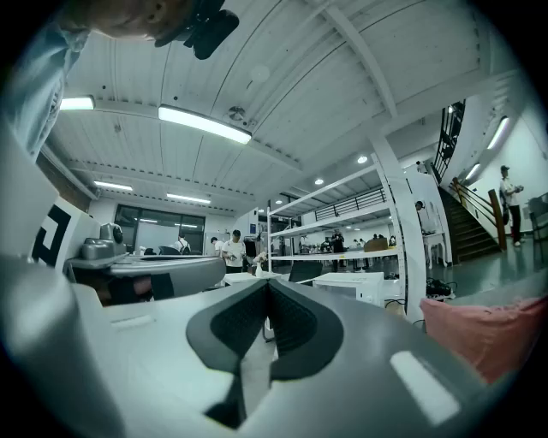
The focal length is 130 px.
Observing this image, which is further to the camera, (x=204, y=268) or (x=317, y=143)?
(x=317, y=143)

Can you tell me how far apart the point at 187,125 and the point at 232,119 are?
55.9 cm

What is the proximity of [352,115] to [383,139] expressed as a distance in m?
0.569

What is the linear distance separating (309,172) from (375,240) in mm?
1867

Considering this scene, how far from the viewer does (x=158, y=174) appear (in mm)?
2450

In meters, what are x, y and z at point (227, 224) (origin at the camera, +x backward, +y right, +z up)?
(-4.934, -1.800, -0.319)

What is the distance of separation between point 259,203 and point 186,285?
158.92 inches

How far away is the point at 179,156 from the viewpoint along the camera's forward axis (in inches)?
82.70

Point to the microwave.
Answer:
(350, 287)

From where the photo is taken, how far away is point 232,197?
3.663 m

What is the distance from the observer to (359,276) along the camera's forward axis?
27.37 inches

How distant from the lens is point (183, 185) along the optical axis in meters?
2.880

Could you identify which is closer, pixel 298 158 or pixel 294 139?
pixel 294 139

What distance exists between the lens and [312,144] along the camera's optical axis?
208.4 cm

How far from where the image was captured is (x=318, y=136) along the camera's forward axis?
75.11 inches

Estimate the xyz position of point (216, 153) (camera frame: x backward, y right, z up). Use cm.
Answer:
(-217.9, -106.7, 118.8)

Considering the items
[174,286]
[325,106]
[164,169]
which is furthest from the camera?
[164,169]

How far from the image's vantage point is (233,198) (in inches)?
145.35
